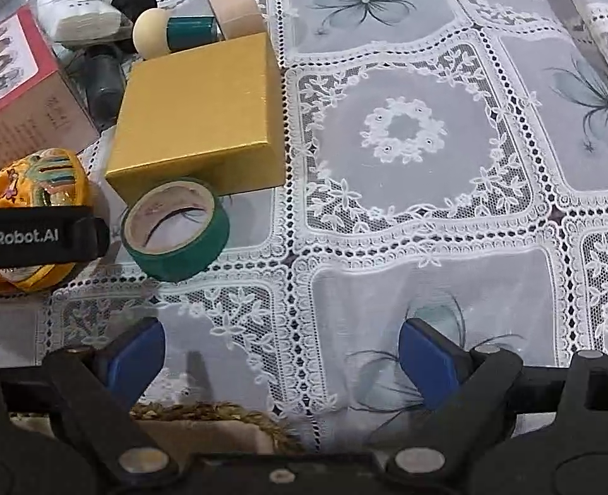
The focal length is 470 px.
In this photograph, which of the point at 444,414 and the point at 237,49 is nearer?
the point at 444,414

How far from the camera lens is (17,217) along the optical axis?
125 mm

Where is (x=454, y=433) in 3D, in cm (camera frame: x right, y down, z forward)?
(2.5, 3.1, 7.1)

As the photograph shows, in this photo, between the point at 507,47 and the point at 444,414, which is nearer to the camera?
the point at 444,414

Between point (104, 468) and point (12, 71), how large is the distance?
0.885 ft

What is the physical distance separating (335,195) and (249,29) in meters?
0.121

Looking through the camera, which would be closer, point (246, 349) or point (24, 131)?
point (246, 349)

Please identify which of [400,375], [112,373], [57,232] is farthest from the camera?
[400,375]

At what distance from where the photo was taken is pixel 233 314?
0.196m

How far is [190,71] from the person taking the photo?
0.776 feet

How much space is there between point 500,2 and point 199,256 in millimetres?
250

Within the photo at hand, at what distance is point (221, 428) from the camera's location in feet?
0.606

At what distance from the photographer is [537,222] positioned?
0.187 meters

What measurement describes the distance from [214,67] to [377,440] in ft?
0.647

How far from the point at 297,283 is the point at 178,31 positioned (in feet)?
0.651

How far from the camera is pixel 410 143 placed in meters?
0.224

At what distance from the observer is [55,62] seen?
232 millimetres

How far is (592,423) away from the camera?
0.065 meters

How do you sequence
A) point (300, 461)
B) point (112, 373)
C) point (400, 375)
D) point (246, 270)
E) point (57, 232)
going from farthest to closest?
point (246, 270), point (400, 375), point (57, 232), point (112, 373), point (300, 461)

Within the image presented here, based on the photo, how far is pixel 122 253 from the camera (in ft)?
0.728

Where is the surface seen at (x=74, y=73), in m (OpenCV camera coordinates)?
(-0.162, -0.121, 0.290)

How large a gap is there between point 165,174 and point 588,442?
203 mm

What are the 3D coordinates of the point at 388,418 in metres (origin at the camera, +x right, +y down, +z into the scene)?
(0.034, 0.069, 0.181)
